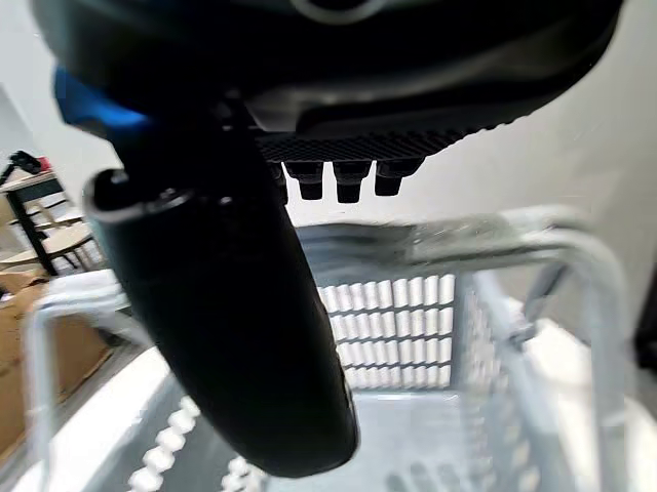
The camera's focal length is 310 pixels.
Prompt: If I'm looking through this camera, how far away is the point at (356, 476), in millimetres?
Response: 325 mm

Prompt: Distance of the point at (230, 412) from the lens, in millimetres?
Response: 66 mm

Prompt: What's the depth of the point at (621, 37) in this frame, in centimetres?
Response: 45.5 cm

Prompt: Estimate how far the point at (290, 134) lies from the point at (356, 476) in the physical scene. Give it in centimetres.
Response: 36.4 cm

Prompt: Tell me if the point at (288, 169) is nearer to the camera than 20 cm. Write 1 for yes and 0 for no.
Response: 1

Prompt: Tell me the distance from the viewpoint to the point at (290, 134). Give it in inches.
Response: 2.8 in

